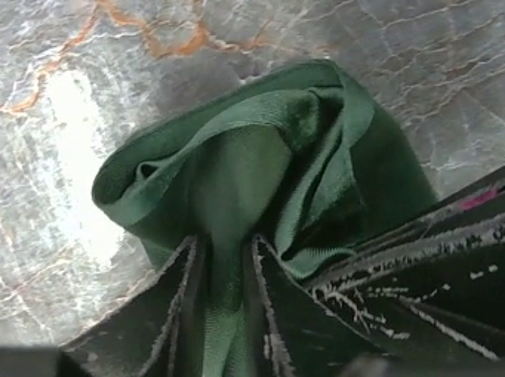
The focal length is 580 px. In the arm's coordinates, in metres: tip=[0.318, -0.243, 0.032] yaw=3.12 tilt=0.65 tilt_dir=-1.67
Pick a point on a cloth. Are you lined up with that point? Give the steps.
Cloth: at (292, 158)
Going straight down, the gripper lands at: (224, 249)
Error right in the image ≈ 0.016 m
Error up in the image ≈ 0.024 m
Image right, in the arm's axes = (cos(yaw), sin(yaw)) = (cos(3.12), sin(3.12)) = (-1.000, 0.022)
Image up, in the arm's axes = (-sin(yaw), cos(yaw)) = (-0.022, -1.000)
Move = error right × image right + error up × image up = 0.016 × (-1.000, 0.022) + 0.024 × (-0.022, -1.000) = (-0.017, -0.024) m
New position = tip + move = (0.318, -0.243) + (-0.017, -0.024) = (0.301, -0.267) m
Length of the move = √((-0.017)² + (-0.024)²) = 0.029 m
Lined up (within 0.02 m)? 0.029 ≥ 0.02, so no
